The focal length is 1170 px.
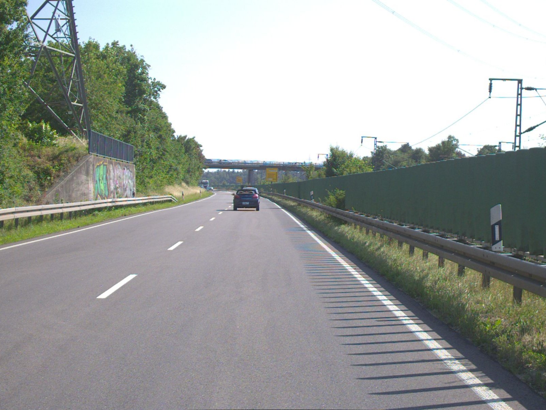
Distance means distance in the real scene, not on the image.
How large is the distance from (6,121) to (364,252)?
2264 cm

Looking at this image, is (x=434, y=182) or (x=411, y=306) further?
(x=434, y=182)

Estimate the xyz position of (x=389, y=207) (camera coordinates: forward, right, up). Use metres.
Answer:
(30.36, 3.02, -0.07)

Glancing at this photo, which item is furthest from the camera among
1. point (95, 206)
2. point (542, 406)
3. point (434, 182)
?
point (95, 206)

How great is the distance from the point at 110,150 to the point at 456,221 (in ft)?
122

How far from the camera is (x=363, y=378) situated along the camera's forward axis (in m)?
9.53

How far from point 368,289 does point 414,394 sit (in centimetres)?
874

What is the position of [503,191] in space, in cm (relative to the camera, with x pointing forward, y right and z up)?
(1566, 309, 18)

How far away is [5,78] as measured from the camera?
148 feet

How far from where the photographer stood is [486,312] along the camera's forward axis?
1370 centimetres

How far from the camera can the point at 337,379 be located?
9401 mm

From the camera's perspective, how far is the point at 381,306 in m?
15.1

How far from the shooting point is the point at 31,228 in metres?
34.4

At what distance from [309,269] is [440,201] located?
2691mm

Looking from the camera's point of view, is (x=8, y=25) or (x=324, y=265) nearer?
(x=324, y=265)

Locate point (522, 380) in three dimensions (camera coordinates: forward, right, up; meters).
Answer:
(9.58, 2.05, -1.43)

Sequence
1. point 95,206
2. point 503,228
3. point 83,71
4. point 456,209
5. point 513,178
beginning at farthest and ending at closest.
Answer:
point 83,71
point 95,206
point 456,209
point 513,178
point 503,228

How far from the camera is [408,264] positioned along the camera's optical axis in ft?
71.2

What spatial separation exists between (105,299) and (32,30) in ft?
114

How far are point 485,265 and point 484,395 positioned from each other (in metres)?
6.20

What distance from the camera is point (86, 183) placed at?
50.4 meters

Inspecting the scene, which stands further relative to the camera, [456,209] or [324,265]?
[324,265]

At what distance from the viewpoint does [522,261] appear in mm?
12711
